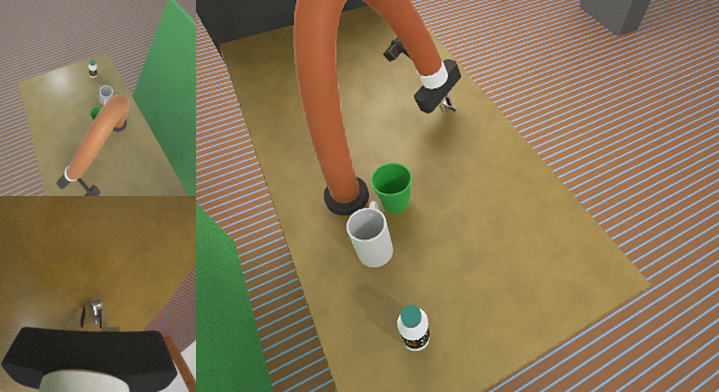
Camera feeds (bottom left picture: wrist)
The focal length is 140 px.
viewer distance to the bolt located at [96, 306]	152mm.
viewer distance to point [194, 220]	120mm.
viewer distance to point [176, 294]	1659mm.
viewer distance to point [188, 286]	1625mm.
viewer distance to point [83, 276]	143mm.
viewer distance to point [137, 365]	79mm.
